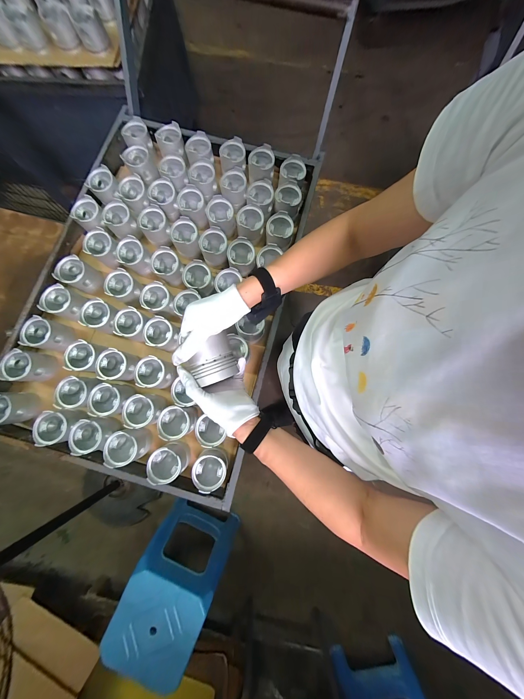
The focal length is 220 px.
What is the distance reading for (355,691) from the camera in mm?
872

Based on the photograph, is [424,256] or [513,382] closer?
[513,382]

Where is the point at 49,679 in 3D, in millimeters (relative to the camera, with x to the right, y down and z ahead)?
(-779, 1210, 814)

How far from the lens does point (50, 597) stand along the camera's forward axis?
3.333ft

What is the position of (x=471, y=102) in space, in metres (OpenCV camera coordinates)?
(0.180, -0.212, 0.191)

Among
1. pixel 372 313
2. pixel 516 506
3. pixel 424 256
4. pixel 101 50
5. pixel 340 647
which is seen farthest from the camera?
pixel 340 647

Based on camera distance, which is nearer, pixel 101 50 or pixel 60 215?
pixel 101 50

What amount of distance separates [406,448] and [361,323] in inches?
4.86

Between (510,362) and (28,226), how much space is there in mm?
1930

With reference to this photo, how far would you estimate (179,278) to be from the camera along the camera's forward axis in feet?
2.315

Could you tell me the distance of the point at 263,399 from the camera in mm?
1250

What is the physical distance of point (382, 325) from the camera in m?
0.211

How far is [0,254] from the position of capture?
122.7cm

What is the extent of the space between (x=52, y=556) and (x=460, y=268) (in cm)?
192.1

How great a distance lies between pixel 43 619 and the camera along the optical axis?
0.865 meters

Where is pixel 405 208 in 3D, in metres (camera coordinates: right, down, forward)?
(0.187, -0.183, 0.289)

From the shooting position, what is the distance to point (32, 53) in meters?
0.787

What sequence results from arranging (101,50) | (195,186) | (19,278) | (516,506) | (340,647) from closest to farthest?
(516,506) < (195,186) < (101,50) < (340,647) < (19,278)

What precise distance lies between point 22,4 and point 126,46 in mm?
420

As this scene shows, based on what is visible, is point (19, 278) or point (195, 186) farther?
point (19, 278)

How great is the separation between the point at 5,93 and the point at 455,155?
152.6cm

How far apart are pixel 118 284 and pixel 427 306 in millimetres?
769

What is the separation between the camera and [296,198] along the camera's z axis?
70.0cm
